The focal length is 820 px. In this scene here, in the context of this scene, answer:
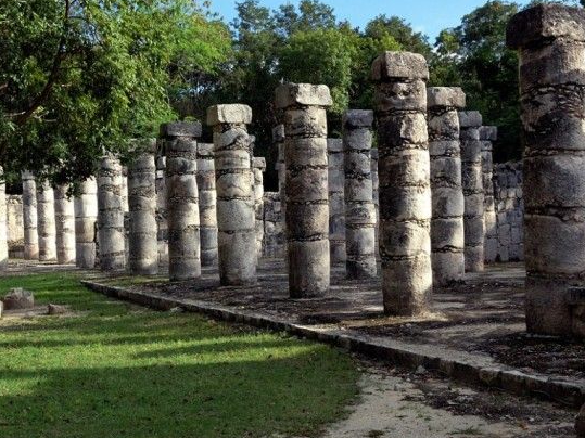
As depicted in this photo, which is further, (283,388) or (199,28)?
(199,28)

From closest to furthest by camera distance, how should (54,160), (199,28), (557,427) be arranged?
(557,427) → (54,160) → (199,28)

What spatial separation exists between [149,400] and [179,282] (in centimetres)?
1099

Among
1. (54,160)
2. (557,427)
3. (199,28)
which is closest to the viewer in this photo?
(557,427)

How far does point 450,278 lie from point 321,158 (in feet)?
10.7

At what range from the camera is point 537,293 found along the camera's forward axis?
29.8 ft

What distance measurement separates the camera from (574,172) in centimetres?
915

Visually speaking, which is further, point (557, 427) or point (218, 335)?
point (218, 335)

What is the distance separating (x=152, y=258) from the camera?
69.0 feet

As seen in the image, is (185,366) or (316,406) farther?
(185,366)

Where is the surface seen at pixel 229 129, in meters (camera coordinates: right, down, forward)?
(-1.28, -1.83, 16.77)

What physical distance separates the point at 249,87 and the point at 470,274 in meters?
26.2

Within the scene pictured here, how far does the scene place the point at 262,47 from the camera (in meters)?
43.9

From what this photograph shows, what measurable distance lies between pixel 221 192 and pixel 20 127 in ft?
18.3

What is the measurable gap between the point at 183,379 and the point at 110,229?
15.5 meters

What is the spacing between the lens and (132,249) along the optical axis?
20.9m

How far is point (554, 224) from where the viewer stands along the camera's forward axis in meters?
9.10

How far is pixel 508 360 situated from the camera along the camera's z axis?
7.67 meters

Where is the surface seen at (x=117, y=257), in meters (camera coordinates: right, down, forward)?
(-4.88, 1.08, 22.90)

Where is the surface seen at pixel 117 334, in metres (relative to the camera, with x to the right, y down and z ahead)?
(-2.36, 1.56, 11.04)

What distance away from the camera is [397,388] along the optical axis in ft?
24.0

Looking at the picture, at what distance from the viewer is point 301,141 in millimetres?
14115

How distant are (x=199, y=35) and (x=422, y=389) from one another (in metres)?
31.9
